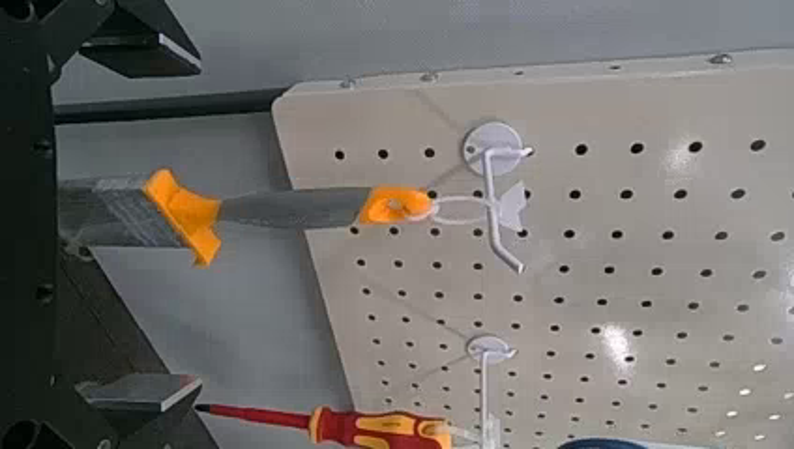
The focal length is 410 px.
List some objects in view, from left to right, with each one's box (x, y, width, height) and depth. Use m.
white pegboard: [275, 51, 519, 398], 0.277 m
white metal hook: [466, 335, 51, 114], 0.328 m
white metal hook: [481, 148, 51, 125], 0.182 m

